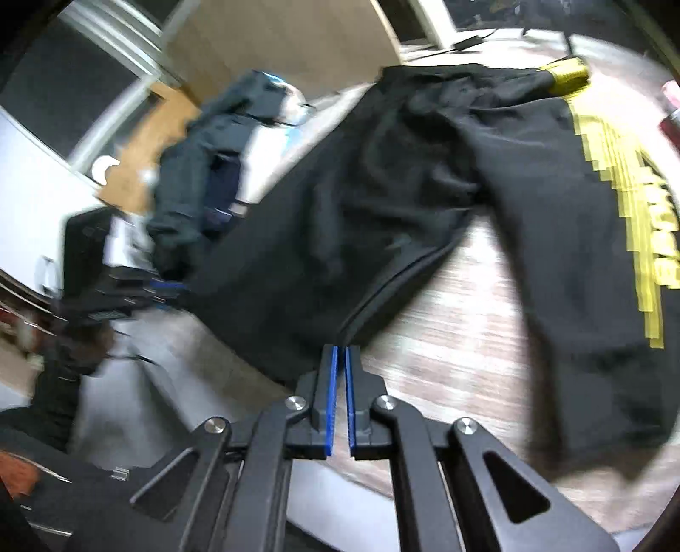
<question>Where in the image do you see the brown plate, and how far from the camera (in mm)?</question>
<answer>I don't see any brown plate in this image.</answer>
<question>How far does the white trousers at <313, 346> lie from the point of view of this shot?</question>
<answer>This photo doesn't show any white trousers.</answer>
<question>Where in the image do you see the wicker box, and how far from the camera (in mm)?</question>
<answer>There isn't a wicker box in this view.</answer>
